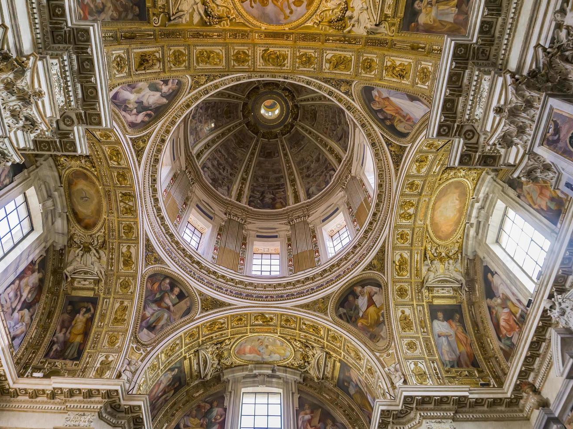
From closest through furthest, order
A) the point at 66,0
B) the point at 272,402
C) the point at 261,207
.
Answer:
1. the point at 66,0
2. the point at 272,402
3. the point at 261,207

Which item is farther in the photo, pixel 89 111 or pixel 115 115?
pixel 115 115

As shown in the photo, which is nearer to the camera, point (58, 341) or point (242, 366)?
point (58, 341)

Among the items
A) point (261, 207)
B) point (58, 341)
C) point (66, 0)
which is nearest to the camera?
point (66, 0)

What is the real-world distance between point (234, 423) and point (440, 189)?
11.4 meters

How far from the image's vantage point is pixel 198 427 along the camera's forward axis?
55.3 ft

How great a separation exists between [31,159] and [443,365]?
588 inches

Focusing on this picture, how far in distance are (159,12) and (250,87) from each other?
1286cm

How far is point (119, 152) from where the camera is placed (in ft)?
48.3

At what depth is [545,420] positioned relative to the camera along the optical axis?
12.1 metres

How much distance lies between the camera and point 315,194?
920 inches

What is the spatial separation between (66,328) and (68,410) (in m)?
3.34

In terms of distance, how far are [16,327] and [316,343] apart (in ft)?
33.9

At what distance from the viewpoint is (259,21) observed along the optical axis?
1250cm

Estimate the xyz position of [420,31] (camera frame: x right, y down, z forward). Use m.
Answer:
(3.44, -4.70, 11.65)

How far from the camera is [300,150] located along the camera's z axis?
25.6 m

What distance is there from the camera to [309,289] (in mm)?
17473

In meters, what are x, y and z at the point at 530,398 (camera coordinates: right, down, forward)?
(6.82, 5.15, 12.77)

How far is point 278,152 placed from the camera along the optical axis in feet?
85.6

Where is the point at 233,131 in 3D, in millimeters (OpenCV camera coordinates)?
(-3014, -4737, 25525)

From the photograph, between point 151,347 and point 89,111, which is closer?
point 89,111

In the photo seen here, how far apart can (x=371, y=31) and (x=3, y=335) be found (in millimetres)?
13342

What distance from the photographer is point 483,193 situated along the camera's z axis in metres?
15.6
